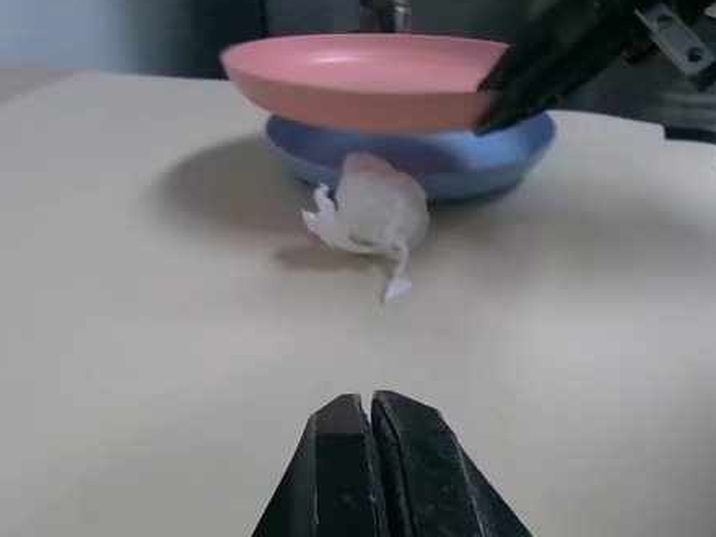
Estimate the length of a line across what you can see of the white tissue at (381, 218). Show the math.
True span ≈ 4.7 cm
Endpoints: (349, 252), (416, 183)
Apparent span = √((416 - 349)² + (252 - 183)²) = 96 px
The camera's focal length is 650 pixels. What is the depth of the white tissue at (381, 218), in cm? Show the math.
Distance = focal length · true span / apparent span = 650 · 4.7 / 96 = 31.8 cm
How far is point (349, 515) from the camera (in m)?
0.066
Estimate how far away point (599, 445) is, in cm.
22.6
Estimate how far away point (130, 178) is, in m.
0.422
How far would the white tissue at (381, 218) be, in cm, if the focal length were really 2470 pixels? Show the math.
Distance = focal length · true span / apparent span = 2470 · 4.7 / 96 = 120.9 cm
